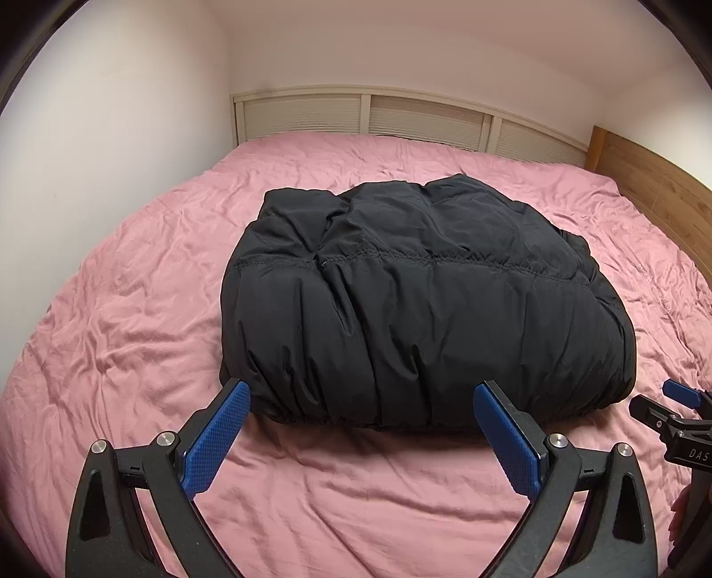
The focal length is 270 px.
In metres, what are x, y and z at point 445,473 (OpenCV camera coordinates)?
(0.082, 0.164, 0.222)

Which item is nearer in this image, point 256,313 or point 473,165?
point 256,313

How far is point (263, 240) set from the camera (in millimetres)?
309

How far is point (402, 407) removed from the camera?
20.5 centimetres

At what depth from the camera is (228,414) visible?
9.0cm

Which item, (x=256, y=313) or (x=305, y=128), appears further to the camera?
(x=305, y=128)

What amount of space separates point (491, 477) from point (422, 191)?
35.4cm

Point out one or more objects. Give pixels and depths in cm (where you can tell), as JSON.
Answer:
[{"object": "pink bed", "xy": [134, 311], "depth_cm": 31.8}, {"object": "white wall", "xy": [111, 133]}, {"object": "black puffer jacket", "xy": [423, 307], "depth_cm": 20.8}]

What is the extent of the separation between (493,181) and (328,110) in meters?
1.005

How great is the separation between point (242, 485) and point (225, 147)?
5.562ft

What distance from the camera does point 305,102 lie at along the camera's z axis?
1.213 meters

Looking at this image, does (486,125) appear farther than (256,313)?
Yes

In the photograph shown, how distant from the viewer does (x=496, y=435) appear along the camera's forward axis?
86mm

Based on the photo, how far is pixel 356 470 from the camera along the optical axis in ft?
0.736

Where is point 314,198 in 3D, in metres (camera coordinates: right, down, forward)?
(-0.063, -0.143, 0.346)

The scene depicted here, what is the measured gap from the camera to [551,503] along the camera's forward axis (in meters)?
0.040

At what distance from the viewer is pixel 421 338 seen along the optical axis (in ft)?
0.657

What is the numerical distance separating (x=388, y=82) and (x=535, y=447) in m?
1.613
